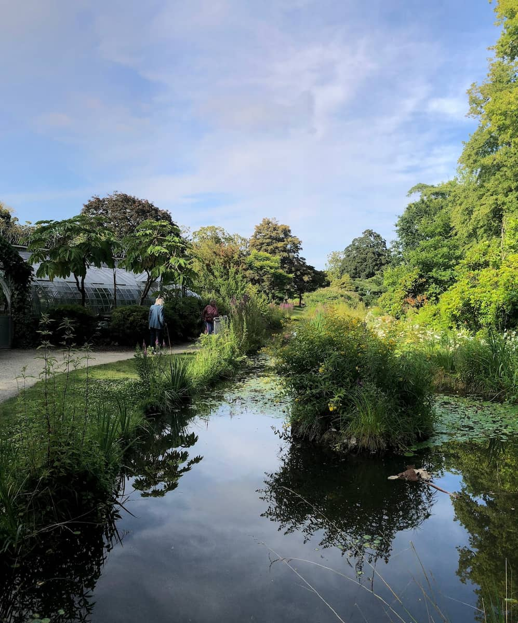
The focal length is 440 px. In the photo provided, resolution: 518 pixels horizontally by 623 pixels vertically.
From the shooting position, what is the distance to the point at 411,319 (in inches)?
448

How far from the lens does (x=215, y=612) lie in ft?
8.63

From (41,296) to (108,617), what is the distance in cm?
1468

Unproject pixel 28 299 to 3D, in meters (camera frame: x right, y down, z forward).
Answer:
(-7.09, -0.36, 13.67)

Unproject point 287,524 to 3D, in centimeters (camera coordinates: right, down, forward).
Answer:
(23, 178, 371)

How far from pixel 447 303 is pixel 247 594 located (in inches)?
357

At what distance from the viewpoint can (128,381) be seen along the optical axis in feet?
25.5

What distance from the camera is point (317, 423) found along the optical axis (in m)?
5.65

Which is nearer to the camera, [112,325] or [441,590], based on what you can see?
[441,590]

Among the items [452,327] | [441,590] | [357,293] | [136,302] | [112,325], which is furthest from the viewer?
[357,293]

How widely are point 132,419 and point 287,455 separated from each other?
2.00 m

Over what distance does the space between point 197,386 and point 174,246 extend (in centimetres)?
723

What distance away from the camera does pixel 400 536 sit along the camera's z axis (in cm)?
348

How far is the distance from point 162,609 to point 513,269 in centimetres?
983

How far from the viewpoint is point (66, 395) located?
4992mm

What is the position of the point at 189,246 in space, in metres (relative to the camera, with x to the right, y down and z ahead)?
(-2.33, -2.16, 14.88)

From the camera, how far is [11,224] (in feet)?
111

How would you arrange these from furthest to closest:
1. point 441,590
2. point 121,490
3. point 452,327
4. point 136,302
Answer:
point 136,302
point 452,327
point 121,490
point 441,590

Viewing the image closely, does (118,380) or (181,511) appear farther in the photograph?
(118,380)

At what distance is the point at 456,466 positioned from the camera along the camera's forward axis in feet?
15.8

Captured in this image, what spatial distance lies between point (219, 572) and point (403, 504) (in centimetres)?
184

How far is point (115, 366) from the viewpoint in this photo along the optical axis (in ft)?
33.5

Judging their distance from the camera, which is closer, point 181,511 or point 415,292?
point 181,511
